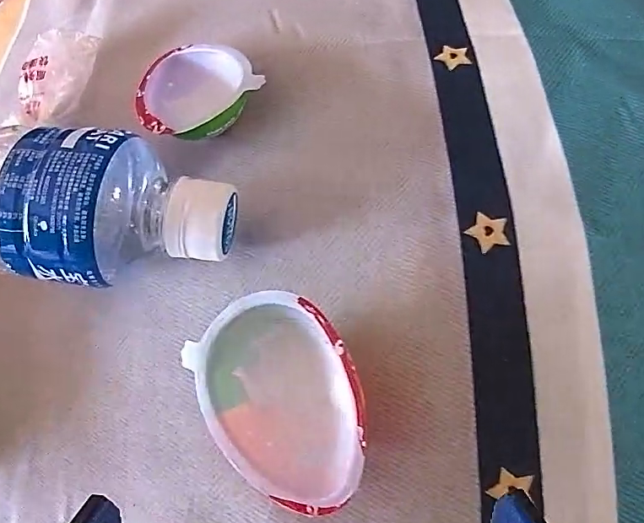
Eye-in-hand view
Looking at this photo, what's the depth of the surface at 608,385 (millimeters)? 149mm
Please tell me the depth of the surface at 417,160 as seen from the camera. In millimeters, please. 199mm
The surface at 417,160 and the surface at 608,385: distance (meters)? 0.109m
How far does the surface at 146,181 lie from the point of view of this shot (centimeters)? 18.0cm
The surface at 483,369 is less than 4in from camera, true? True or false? false
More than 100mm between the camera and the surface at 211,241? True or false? true
